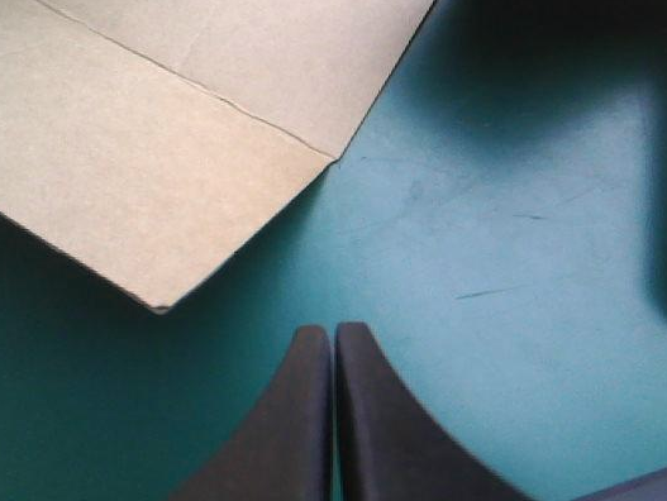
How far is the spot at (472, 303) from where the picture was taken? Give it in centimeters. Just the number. 21.5
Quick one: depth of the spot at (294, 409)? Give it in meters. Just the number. 0.087
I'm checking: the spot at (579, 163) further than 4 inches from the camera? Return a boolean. True
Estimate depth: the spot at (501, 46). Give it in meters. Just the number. 0.232
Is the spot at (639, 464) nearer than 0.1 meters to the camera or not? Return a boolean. False
